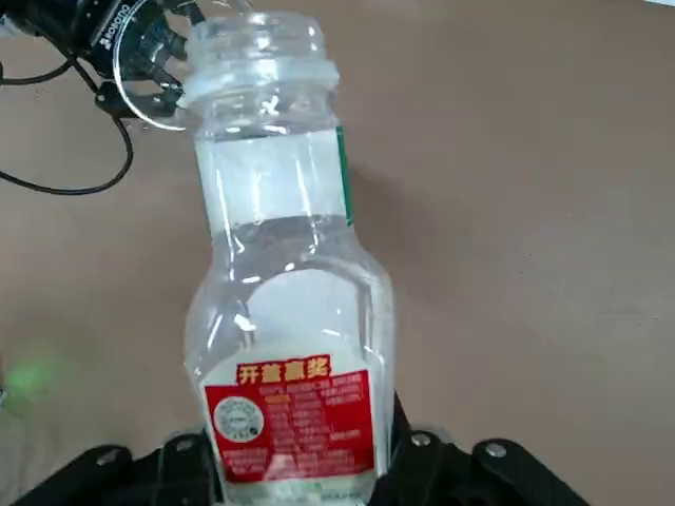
Operator: For this image, is the point at (x=88, y=27) less than 0.6 m away from the camera? Write 1 for yes and 0 for no.
Robot: 1
Operator: So how far away from us is the drink located at (x=284, y=316) in this picture?
Robot: 0.100 m
Operator: Along the viewing direction, how far away is the point at (x=464, y=255)?
Robot: 0.595 m
Operator: For the point at (x=342, y=147) and the point at (x=464, y=266), whose distance to the camera is larger?
Robot: The point at (x=464, y=266)
Operator: Which one is closer up, the point at (x=499, y=250) or the point at (x=143, y=183)?
Robot: The point at (x=499, y=250)
Operator: Say whether the point at (x=130, y=192) is located less than 0.31 m from the camera that shot this. Write 1 for yes and 0 for no.
Robot: 0
Operator: I need the actual distance from the drink located at (x=284, y=316) to the point at (x=143, y=183), not the on-screen one.
Robot: 0.727 m
